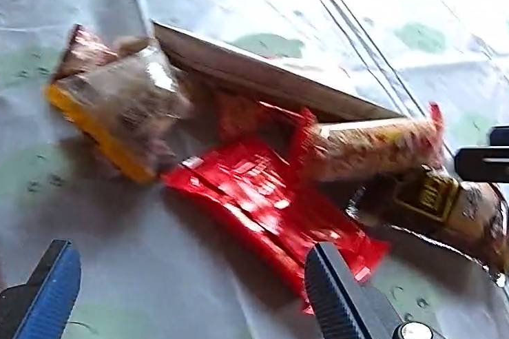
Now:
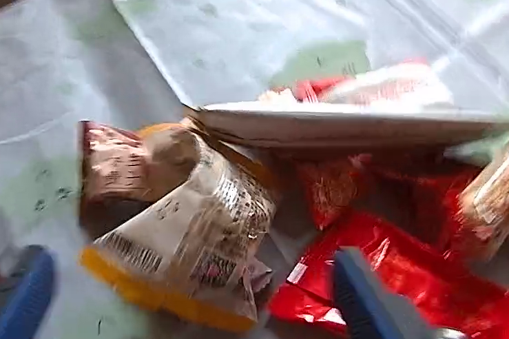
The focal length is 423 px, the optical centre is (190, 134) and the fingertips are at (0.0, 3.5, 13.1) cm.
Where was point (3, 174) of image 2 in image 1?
[2, 49]
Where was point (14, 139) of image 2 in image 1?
[18, 30]
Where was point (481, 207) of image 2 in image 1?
[325, 134]
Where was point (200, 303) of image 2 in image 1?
[115, 146]
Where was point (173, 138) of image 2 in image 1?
[136, 41]
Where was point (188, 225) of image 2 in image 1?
[126, 82]
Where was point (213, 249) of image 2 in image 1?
[137, 102]
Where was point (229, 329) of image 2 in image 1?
[132, 177]
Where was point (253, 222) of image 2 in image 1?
[171, 103]
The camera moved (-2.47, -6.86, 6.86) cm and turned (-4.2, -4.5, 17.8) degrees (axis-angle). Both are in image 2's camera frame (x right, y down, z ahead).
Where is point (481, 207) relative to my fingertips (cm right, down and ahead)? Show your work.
Same point in image 1: (325, 134)
Lens distortion: too large to triangulate
Depth: about 13.9 cm
Right of the camera: about 11.7 cm
Down from the camera: about 3.0 cm
From the fingertips = (right, down, depth) - fingertips = (11.7, 3.0, 13.9) - (0.0, 3.5, 13.1) = (11.7, -0.5, 0.8) cm
Would closing now pinch that exact spot? no
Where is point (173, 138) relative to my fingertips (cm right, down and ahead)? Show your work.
Same point in image 1: (136, 41)
Lens distortion: small
With the camera's turn undone = (136, 41) rotated by (4.2, 4.5, -17.8) degrees = (138, 26)
Parallax in y = 26 - 138 = -112 px
Pixels from centre = 26 - 134 = -108 px
Depth = (focal length * move down - pixels from centre * move ahead) / parallax = (423 * (-6.86) - (-108) * 6.86) / (-112) = (-2901.78 - (-740.88)) / (-112) = -2160.9 / (-112) = 19.3 cm
Right of the camera = (x - centre x) * depth / focal length = (173 - 190) * 19.3 / 423 = -0.8 cm
Down from the camera = (y - centre y) * depth / focal length = (138 - 134) * 19.3 / 423 = 0.2 cm
From the fingertips = (right, down, depth) - fingertips = (-0.8, 0.2, 19.3) - (0.0, 3.5, 13.1) = (-0.8, -3.3, 6.2) cm
Would closing now pinch that exact spot? no
